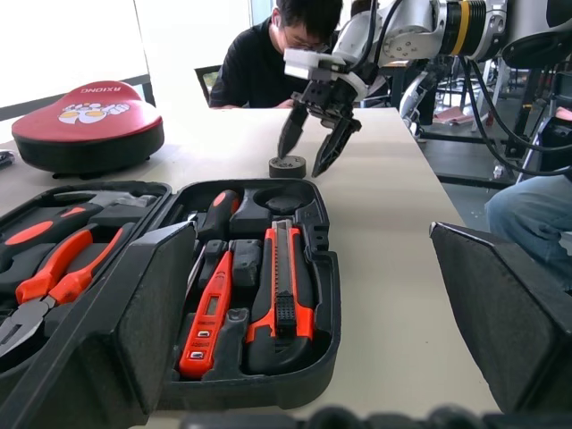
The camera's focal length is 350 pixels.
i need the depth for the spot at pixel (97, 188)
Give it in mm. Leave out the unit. 372
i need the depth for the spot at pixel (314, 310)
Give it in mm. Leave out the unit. 211
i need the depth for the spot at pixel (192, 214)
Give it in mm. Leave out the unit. 332
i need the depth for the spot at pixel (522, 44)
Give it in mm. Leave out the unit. 342
